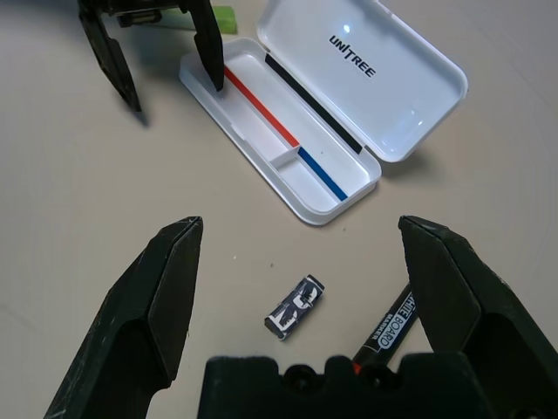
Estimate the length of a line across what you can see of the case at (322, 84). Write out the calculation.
True span: about 15.5 cm
Opposite edges: (243, 153), (399, 19)
Span in the image = sqrt((399 - 243)^2 + (153 - 19)^2) = 206 px
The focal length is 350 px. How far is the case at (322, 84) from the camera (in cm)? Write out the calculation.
Distance = focal length * true span / span in the image = 350 * 15.5 / 206 = 26.3 cm
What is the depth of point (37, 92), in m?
0.264
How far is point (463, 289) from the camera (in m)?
0.082
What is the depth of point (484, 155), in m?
0.345
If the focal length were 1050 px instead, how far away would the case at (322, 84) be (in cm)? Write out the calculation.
Distance = focal length * true span / span in the image = 1050 * 15.5 / 206 = 79.0 cm
